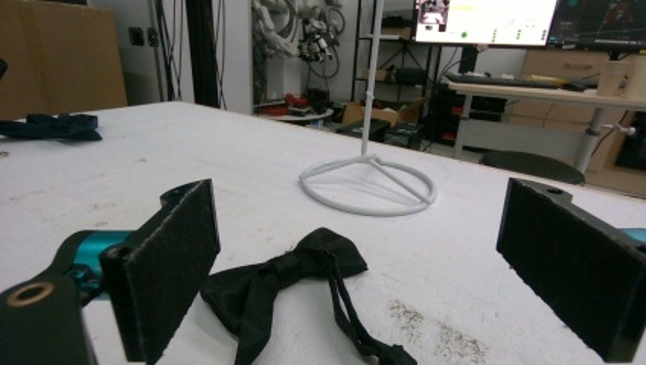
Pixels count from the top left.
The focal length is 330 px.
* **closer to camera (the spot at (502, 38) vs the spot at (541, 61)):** The spot at (502, 38)
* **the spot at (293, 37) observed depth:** 3.08 meters
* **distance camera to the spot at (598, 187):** 2.12 meters
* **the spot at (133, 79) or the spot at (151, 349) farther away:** The spot at (133, 79)
